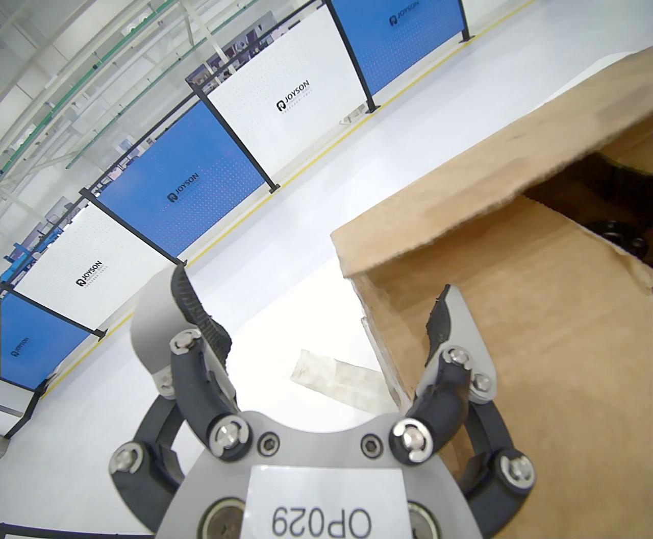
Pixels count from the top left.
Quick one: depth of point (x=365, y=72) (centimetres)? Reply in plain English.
Looking through the camera, point (x=365, y=72) is about 243.4 cm away.
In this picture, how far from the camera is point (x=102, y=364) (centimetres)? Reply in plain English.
Seen from the camera, point (x=102, y=364) lies at a depth of 229.2 cm.
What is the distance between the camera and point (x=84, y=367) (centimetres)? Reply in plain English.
In camera coordinates, point (x=84, y=367) has a depth of 249.4 cm.
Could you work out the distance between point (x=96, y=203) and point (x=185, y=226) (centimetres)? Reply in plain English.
Measured in 3D, the distance from point (x=96, y=203) to point (x=185, y=226) is 79.7 cm.
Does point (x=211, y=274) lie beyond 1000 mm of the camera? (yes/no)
Yes.
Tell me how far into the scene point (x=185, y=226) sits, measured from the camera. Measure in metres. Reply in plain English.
From the lens, point (x=185, y=226) is about 2.604 m away.
